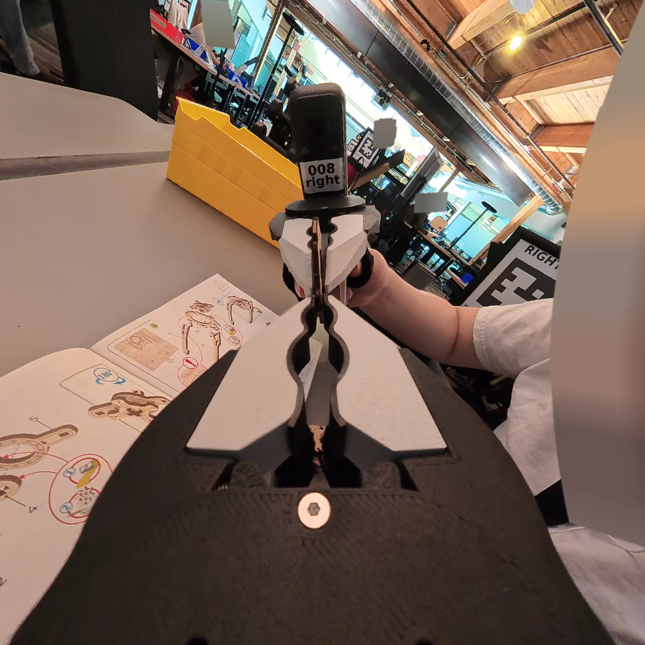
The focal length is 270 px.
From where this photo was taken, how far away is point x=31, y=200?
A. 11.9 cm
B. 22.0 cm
B
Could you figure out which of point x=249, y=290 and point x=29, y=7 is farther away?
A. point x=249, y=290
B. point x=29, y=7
B
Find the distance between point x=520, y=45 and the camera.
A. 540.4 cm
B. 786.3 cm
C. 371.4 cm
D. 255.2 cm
C
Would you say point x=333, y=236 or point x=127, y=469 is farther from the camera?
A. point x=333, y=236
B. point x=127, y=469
A
